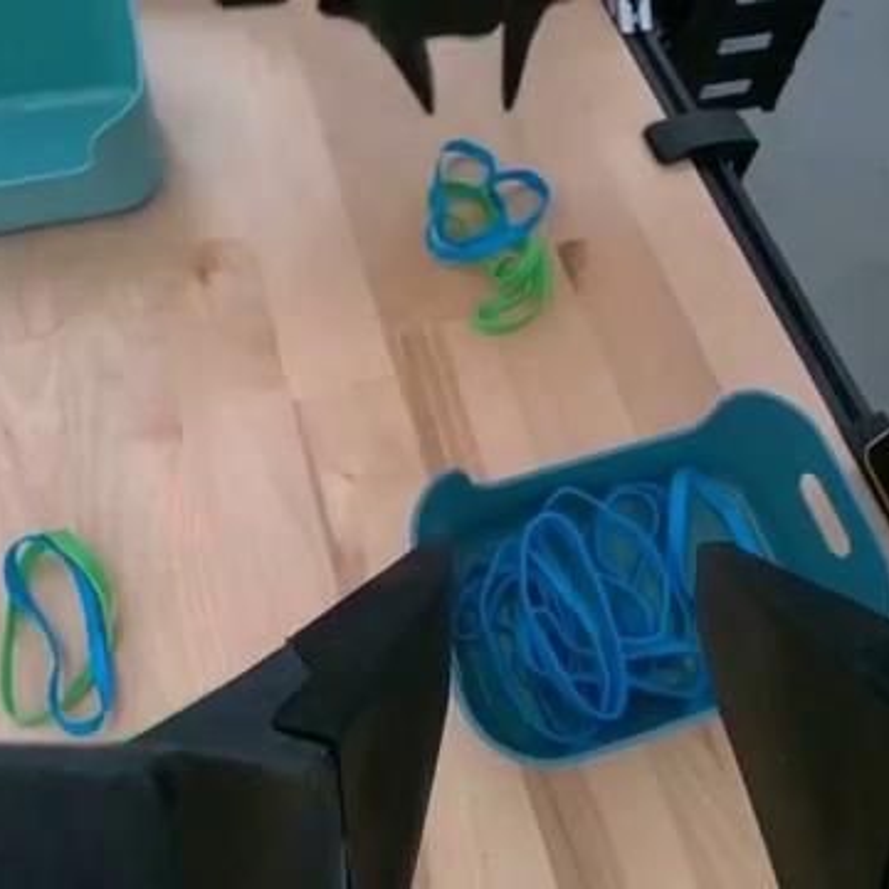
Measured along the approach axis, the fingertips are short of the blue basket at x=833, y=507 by 171 mm.
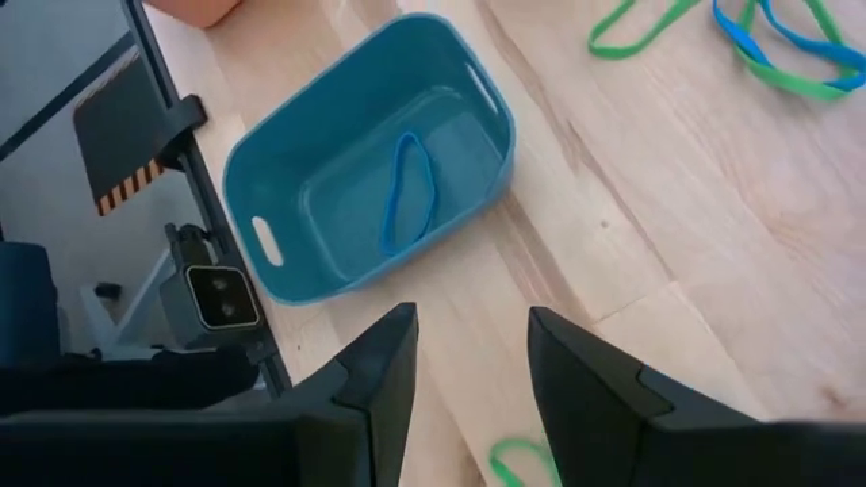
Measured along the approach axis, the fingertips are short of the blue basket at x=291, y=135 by 167 mm.
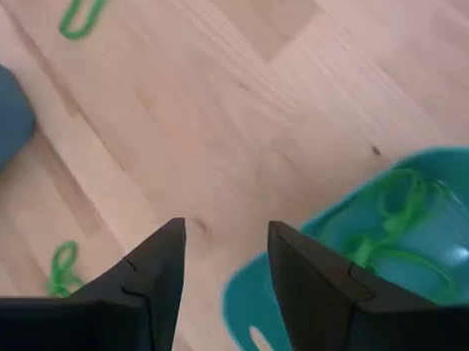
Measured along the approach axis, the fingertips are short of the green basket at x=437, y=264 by 65 mm.
